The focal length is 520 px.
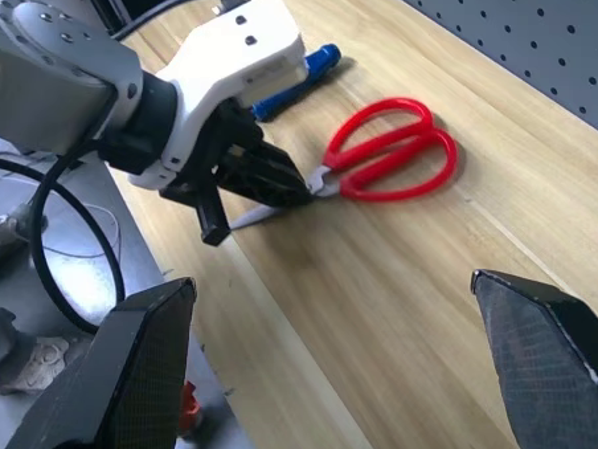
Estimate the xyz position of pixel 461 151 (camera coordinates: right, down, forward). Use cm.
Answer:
(11.0, -4.9, 35.9)

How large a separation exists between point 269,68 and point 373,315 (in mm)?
150

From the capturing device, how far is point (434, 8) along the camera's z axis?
1.420ft

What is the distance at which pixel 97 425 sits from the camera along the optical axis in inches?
2.36

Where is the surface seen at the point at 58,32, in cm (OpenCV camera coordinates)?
(-10.5, -8.4, 22.8)

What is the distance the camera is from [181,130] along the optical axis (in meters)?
0.260

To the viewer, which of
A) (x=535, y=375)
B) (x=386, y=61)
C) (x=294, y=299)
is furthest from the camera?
(x=386, y=61)

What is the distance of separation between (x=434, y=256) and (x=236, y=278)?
4.98 inches

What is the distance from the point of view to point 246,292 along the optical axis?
0.333 m

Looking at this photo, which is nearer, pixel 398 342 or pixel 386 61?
pixel 398 342

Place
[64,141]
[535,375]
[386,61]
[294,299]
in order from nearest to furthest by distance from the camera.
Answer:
[535,375], [64,141], [294,299], [386,61]

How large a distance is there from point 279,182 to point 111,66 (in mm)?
123

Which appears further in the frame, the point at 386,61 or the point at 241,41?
the point at 386,61

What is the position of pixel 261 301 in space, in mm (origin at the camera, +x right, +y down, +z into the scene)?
(-24, 48, 327)

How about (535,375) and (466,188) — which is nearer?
(535,375)

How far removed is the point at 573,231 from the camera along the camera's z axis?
30.7cm

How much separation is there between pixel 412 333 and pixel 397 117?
0.170 meters

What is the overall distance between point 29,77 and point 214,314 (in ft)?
0.572

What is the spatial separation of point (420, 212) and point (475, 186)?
40 millimetres

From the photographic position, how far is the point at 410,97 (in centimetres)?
39.8

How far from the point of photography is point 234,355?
309 mm

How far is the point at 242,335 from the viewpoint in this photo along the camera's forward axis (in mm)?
316

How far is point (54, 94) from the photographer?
0.224 meters
